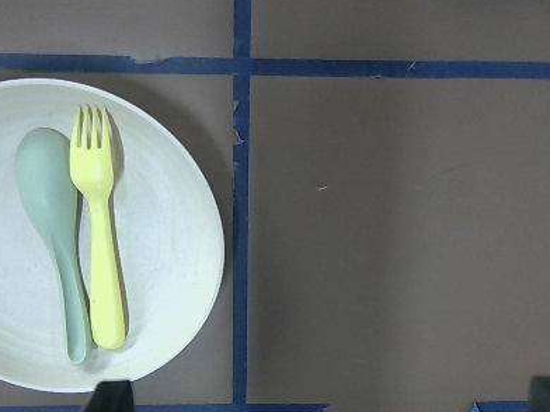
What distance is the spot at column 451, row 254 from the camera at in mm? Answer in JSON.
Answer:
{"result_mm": 428}
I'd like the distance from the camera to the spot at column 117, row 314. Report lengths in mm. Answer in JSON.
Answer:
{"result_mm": 419}
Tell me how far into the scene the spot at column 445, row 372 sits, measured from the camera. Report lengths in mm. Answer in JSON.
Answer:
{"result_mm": 455}
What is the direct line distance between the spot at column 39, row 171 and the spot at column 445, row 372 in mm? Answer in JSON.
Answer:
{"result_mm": 300}
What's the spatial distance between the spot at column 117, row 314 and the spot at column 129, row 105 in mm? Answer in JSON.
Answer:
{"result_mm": 137}
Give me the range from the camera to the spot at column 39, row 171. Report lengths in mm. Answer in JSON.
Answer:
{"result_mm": 391}
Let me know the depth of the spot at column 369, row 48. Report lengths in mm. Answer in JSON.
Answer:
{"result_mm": 387}
